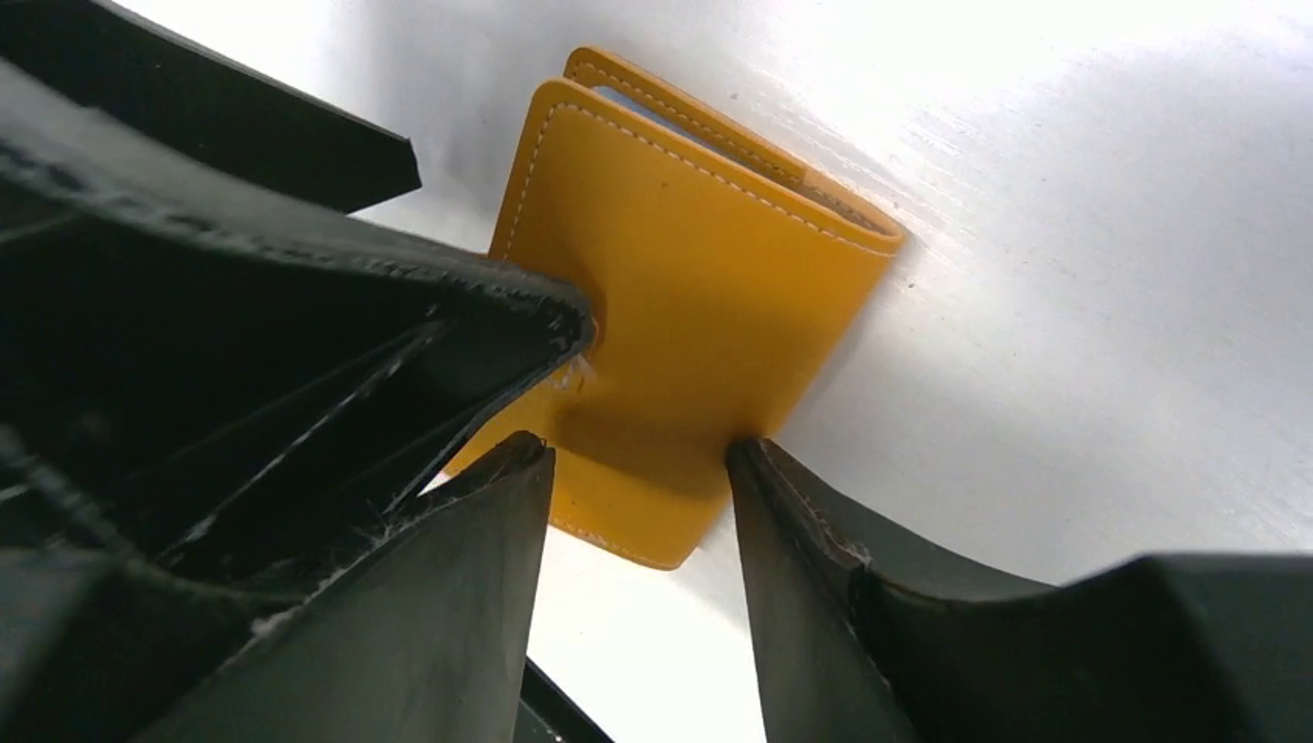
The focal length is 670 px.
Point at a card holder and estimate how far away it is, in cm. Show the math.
Pixel: (722, 251)
Edges: (494, 236), (789, 410)
Span in the image = √((789 − 494)² + (410 − 236)²) = 342 px
True span ≈ 7.1 cm
Distance from the camera = focal length × true span / span in the image = 670 × 7.1 / 342 = 13.9 cm
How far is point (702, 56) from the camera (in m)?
0.139
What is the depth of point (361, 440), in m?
0.105
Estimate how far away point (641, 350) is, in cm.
14.1
